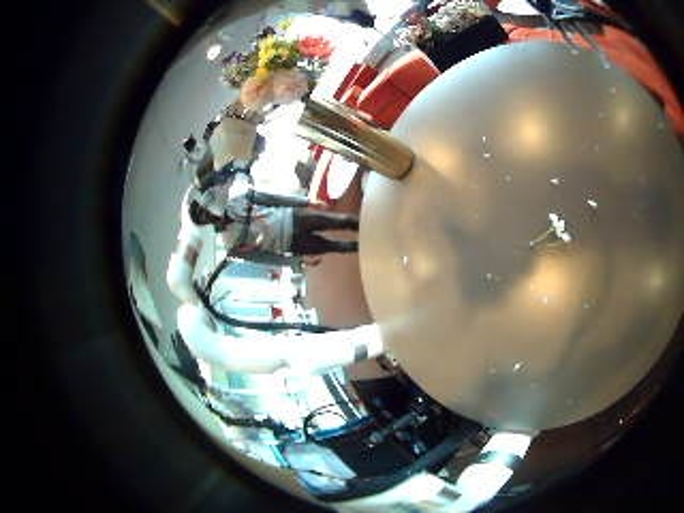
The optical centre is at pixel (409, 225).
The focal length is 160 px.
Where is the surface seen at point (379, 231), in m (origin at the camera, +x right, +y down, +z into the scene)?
(-0.089, 0.017, 0.451)

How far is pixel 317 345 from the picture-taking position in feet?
0.960

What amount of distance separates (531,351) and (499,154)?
0.325m

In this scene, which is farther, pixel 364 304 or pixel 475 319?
pixel 364 304

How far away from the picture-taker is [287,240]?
93.7 centimetres

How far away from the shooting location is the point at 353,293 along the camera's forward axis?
201.7 cm

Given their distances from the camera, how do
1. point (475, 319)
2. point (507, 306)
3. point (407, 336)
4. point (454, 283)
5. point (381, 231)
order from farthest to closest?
point (381, 231)
point (407, 336)
point (454, 283)
point (475, 319)
point (507, 306)

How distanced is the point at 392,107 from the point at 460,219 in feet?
5.110

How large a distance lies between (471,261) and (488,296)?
0.063m

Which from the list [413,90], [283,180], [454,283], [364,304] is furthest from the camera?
[283,180]

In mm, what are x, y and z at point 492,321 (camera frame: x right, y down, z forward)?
(130, 151, 213)

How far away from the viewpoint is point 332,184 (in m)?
1.768

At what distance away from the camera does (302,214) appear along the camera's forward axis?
1.004 meters

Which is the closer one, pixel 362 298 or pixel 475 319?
pixel 475 319

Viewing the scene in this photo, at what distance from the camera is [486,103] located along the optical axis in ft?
0.884

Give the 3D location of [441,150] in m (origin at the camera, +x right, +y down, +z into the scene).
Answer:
(0.070, -0.170, 0.339)

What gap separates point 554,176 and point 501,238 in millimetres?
128

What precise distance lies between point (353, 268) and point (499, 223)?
7.088ft

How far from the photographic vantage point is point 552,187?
7.18 inches

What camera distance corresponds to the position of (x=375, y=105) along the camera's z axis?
130.5 cm

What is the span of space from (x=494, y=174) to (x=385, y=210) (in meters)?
0.293

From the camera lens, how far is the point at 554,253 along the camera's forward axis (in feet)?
0.564
